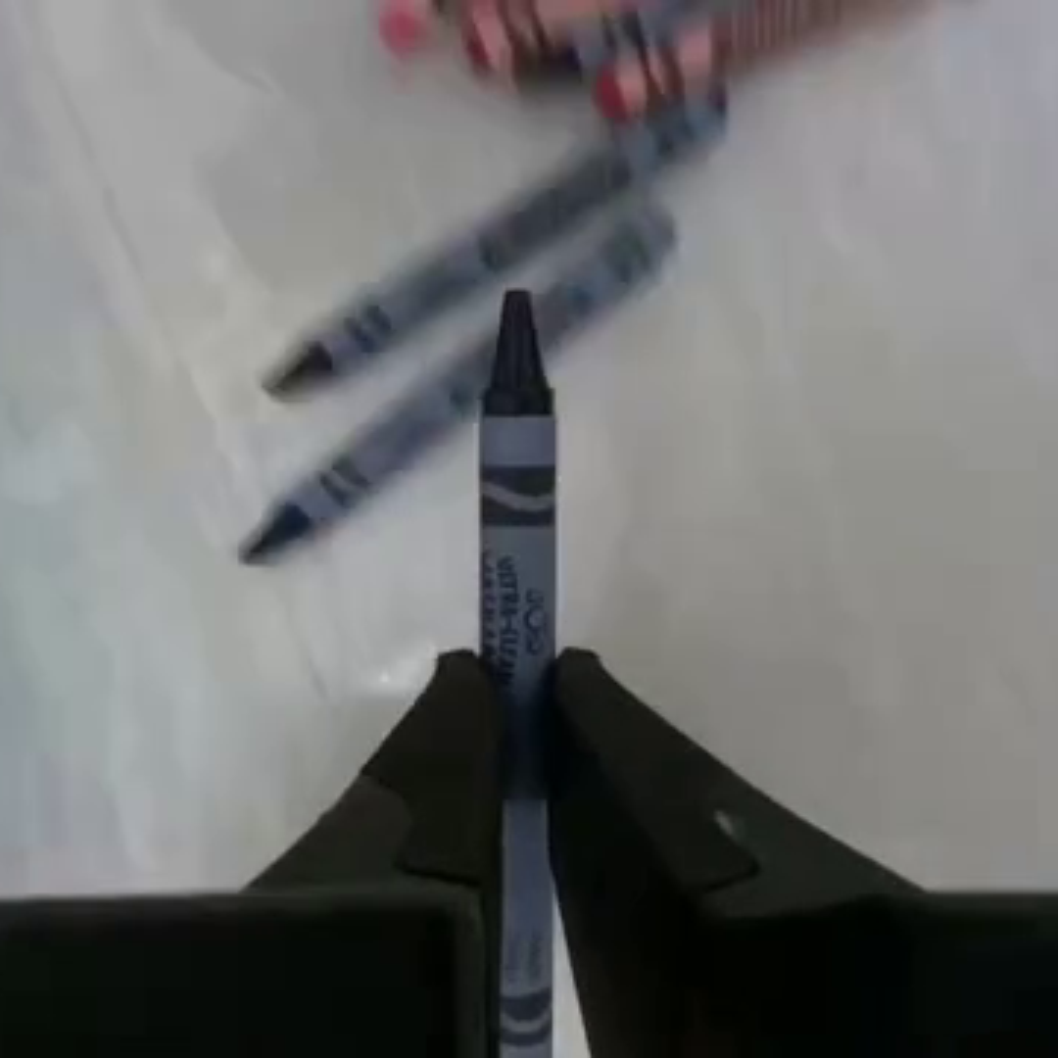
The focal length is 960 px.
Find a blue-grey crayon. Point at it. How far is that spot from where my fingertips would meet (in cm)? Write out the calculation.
Where the fingertips would meet: at (522, 705), depth: about 11.0 cm
Blue-grey crayon: at (665, 142), depth: about 17.7 cm
Forward = object depth - fingertip depth = 17.7 - 11.0 = 6.7 cm
Right of the fingertips: about 3.3 cm
Down from the fingertips: about -9.3 cm
Total distance = sqrt(forward^2 + right^2 + down^2) = sqrt(6.7^2 + 3.3^2 + (-9.3)^2) = 11.9 cm
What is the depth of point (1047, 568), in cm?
16.1
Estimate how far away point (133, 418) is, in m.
0.19
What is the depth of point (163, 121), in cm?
20.0
